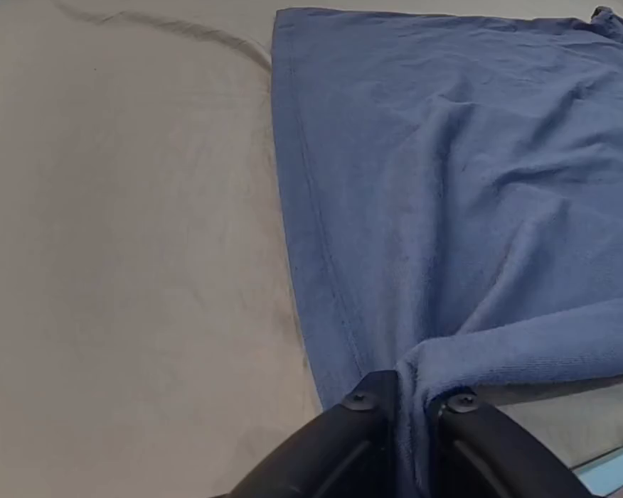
what is distance of the spot at pixel <222, 149> to the camera
Tell me briefly.
Estimated at 26.8 cm.

What's the depth of the spot at pixel <215, 484> in this frame? Tell me briefly.
About 14.5 cm from the camera.

nearer the camera? the spot at pixel <166, 76> or the spot at pixel <300, 269>
Answer in a sentence.
The spot at pixel <300, 269> is closer to the camera.

